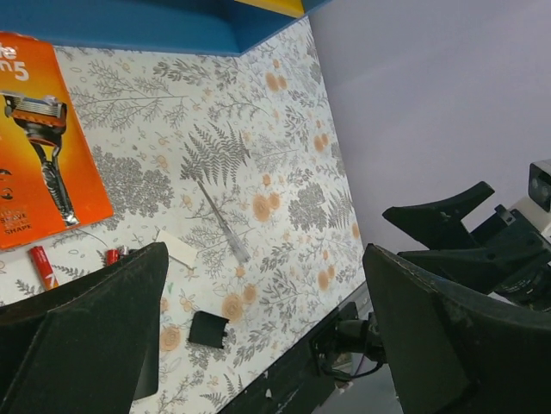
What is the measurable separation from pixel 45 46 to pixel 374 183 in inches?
28.97

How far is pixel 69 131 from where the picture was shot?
12.52 inches

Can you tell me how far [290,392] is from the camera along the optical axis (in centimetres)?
53.6

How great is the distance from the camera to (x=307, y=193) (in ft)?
2.267

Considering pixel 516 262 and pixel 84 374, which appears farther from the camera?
pixel 516 262

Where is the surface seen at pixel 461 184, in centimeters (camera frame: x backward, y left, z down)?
(-75.2, -43.3, -5.8)

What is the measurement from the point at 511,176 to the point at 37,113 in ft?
2.683

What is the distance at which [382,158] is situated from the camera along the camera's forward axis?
0.844 meters

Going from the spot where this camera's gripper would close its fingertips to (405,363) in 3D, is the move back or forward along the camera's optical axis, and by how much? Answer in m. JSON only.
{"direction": "back", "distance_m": 0.044}

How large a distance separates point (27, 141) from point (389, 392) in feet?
2.919

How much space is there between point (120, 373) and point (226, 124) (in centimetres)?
46.5

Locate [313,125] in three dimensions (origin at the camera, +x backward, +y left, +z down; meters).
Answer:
(-0.766, -0.102, -0.192)

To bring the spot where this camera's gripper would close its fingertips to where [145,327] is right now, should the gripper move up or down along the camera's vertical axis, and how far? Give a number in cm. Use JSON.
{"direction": "down", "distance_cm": 2.5}

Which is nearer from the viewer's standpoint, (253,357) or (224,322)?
(224,322)

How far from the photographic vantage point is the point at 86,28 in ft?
1.183

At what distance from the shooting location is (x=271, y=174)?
60.1 centimetres

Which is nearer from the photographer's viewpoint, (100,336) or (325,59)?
(100,336)

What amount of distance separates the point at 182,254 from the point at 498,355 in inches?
15.17

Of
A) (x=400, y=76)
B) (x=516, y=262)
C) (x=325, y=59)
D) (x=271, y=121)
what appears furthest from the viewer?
(x=325, y=59)

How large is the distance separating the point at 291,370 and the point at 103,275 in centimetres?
51.5

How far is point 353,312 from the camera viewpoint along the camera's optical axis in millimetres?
747

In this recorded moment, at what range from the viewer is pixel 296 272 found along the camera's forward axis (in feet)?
1.997

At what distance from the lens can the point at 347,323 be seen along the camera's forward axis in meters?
0.655

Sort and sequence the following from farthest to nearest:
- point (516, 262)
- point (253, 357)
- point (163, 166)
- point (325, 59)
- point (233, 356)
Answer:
point (325, 59), point (253, 357), point (233, 356), point (163, 166), point (516, 262)

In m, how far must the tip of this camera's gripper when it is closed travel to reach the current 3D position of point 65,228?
0.232

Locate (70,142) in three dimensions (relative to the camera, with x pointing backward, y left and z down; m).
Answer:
(-0.317, 0.188, -0.064)

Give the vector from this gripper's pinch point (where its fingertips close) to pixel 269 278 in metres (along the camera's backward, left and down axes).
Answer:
(-0.398, -0.003, 0.092)
